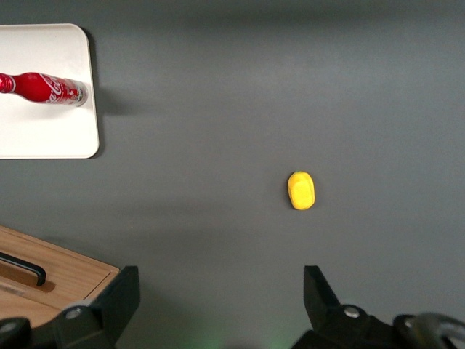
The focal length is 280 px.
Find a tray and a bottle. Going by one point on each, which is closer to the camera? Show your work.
Tray: pixel (43, 135), depth ~ 59.7 cm
Bottle: pixel (45, 89), depth ~ 46.5 cm
Comparison: 46.5 < 59.7
Closer: bottle
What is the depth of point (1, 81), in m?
0.404
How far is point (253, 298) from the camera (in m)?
0.649
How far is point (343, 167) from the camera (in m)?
0.580
